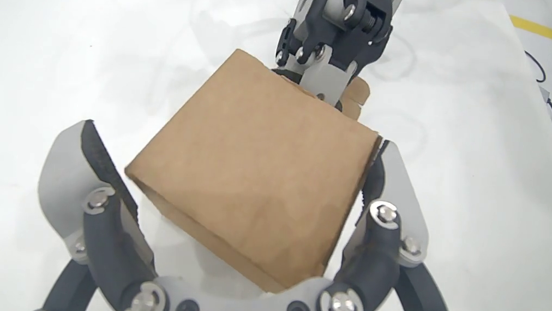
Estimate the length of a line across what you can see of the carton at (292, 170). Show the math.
Actual span ≈ 8.2 cm
Edge pixels: (193, 96), (349, 212)
Span in the image = √((349 − 193)² + (212 − 96)²) = 194 px
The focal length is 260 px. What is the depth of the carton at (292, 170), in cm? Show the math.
Depth = focal length × actual span ÷ span in the image = 260 × 8.2 ÷ 194 = 11.0 cm
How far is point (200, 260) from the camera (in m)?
0.159
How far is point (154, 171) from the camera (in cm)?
10.0
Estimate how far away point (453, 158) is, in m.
0.220
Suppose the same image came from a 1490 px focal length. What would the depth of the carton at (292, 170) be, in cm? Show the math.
Depth = focal length × actual span ÷ span in the image = 1490 × 8.2 ÷ 194 = 63.0 cm
